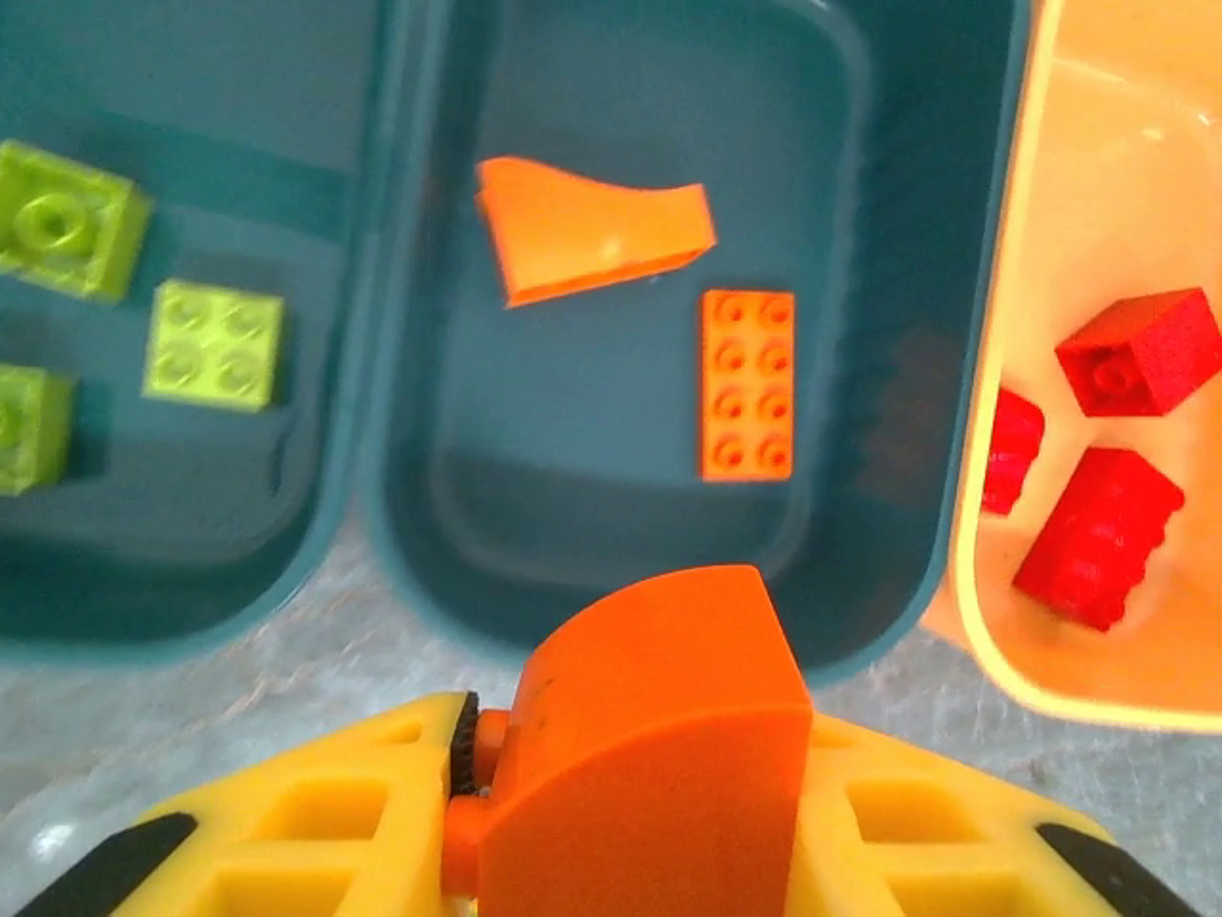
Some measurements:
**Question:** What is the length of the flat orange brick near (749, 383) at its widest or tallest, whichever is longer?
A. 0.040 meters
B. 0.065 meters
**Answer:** B

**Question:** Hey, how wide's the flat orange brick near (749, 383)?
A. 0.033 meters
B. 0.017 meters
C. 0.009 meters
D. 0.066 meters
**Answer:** A

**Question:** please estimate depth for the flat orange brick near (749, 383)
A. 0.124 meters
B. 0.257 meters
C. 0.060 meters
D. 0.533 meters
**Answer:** B

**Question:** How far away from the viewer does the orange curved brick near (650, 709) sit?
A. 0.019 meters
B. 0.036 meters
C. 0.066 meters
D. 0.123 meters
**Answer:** C

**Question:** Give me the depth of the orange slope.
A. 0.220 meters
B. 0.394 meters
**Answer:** A

